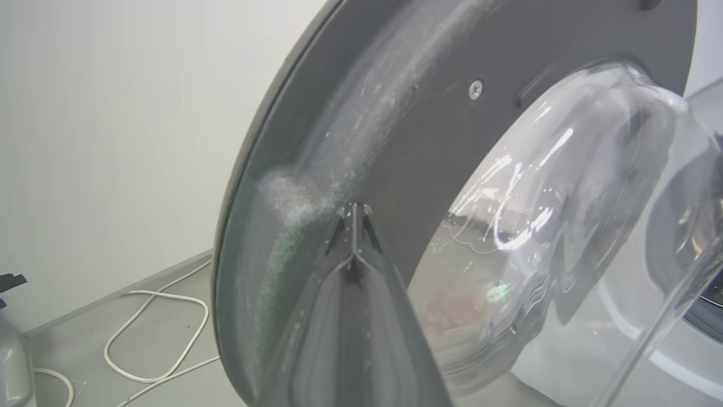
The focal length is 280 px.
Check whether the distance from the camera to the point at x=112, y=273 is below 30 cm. no
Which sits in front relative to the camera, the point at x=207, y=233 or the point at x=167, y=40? the point at x=167, y=40
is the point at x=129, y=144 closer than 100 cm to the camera yes
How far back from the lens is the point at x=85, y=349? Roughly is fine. 67 cm
